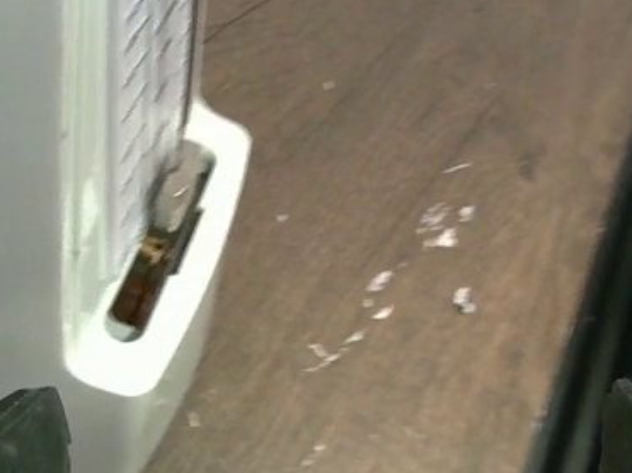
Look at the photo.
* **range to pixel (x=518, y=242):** 12 inches
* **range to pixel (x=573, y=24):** 16 inches
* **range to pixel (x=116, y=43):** 4 inches
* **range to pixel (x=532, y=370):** 10 inches
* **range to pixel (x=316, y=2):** 13 inches
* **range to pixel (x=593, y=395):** 10 inches
